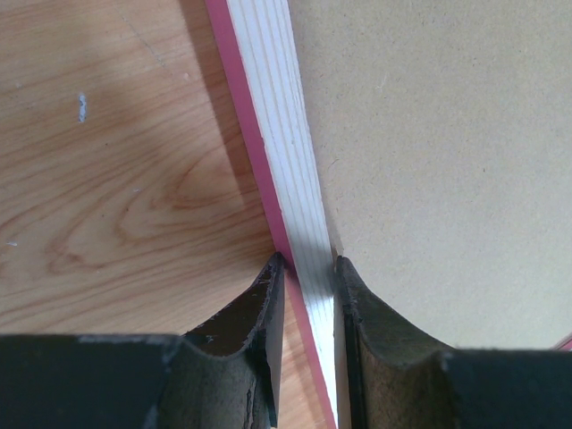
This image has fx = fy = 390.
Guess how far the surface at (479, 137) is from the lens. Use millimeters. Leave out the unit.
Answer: 163
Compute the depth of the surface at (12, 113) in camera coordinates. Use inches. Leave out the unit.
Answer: 3.8
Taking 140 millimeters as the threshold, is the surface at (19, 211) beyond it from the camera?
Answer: nope
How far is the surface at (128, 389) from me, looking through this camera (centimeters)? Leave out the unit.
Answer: 3.2
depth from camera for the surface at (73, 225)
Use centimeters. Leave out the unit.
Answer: 11.4
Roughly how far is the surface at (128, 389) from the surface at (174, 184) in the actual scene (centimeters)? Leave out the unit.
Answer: 9.4
